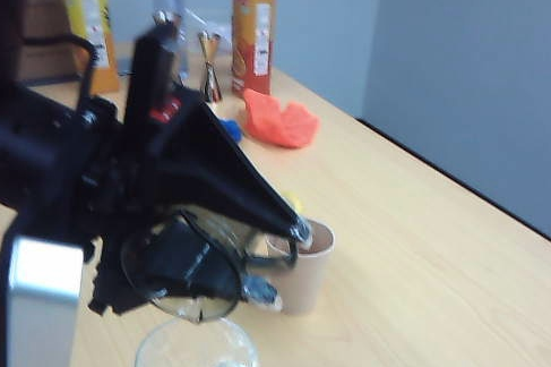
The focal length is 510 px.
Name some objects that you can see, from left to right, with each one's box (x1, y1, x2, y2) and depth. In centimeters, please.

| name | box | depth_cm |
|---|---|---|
| metal jigger | [198, 31, 222, 103] | 102.0 |
| red cloth | [243, 88, 320, 148] | 93.6 |
| beige cup | [266, 220, 335, 315] | 55.3 |

